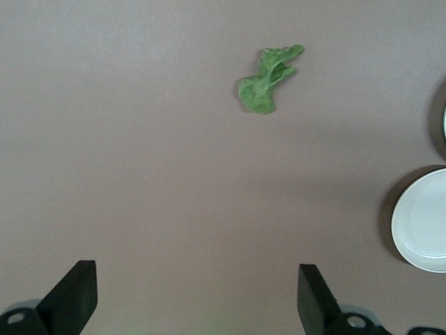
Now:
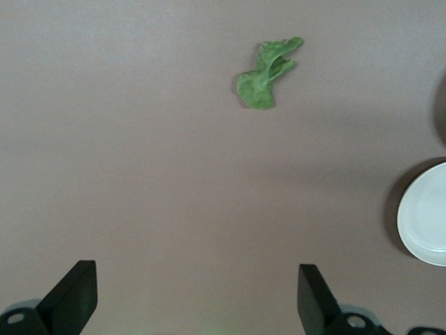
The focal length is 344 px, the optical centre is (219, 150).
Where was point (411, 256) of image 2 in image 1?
[406, 262]
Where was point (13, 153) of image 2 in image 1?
[17, 150]
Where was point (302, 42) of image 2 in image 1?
[302, 49]
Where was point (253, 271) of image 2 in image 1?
[249, 273]
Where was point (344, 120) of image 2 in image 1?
[342, 127]
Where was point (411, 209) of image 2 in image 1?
[405, 216]
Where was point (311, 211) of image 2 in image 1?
[307, 215]
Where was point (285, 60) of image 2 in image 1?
[285, 67]
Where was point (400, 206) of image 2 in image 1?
[394, 212]
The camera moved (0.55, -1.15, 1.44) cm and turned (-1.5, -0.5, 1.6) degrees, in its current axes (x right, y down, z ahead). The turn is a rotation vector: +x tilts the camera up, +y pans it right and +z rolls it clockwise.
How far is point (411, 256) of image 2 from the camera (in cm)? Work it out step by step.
Same point in image 1: (406, 262)
Lens distortion: small
Without the rotation = (406, 262) rotated by (1.5, 0.5, -1.6) degrees = (411, 247)
Disparity in y = 247 - 256 = -9 px, too small to triangulate
Estimated depth: about 63.1 cm
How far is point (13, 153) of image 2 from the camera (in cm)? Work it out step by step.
Same point in image 1: (17, 150)
Lens distortion: small
Without the rotation = (17, 150) rotated by (1.5, 0.5, -1.6) degrees = (21, 147)
Disparity in x = 21 - 13 = 8 px, too small to triangulate
Estimated depth: about 60.5 cm
